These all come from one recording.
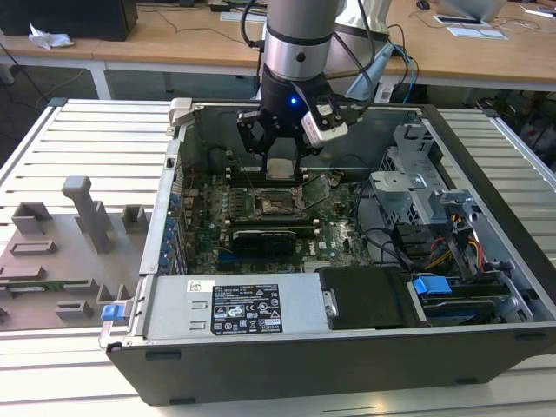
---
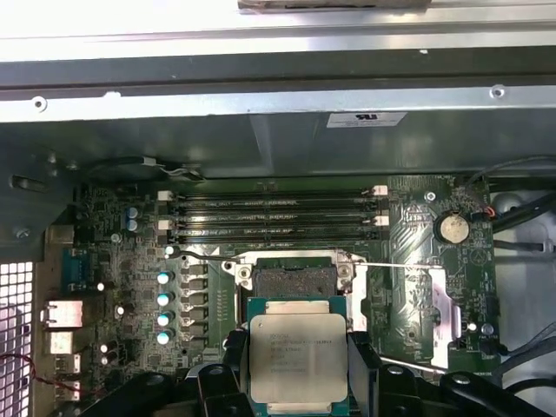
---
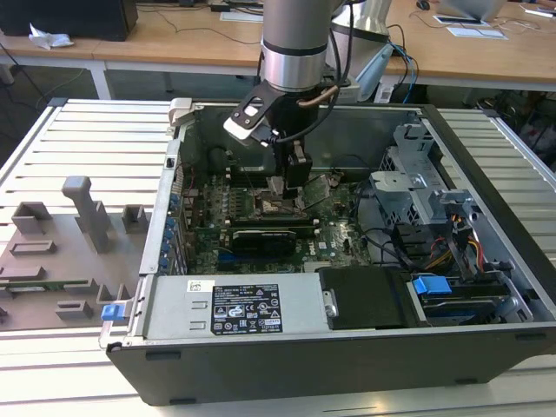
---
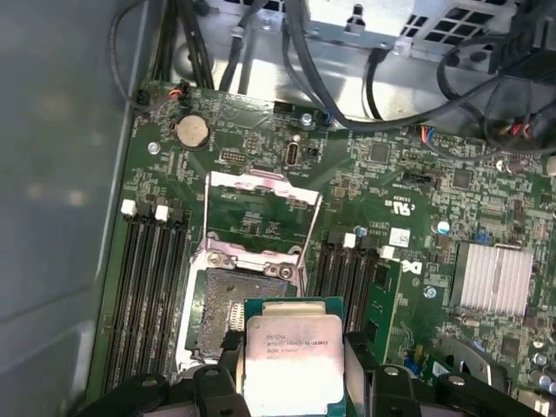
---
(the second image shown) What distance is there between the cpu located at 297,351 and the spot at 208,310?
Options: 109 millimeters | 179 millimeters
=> 109 millimeters
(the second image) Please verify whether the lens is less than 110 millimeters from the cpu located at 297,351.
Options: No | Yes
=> No
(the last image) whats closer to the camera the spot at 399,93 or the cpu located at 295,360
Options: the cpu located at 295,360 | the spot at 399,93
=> the cpu located at 295,360
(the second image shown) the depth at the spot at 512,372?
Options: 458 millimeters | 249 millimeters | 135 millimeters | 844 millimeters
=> 249 millimeters
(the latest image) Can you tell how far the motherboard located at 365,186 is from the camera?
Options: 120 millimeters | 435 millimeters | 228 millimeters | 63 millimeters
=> 228 millimeters
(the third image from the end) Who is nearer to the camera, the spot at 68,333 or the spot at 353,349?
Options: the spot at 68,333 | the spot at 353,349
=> the spot at 353,349
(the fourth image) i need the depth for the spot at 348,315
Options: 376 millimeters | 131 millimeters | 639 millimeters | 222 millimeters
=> 222 millimeters
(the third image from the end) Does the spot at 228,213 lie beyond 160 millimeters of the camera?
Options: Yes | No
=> Yes
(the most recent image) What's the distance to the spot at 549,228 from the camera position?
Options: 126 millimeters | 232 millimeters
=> 232 millimeters
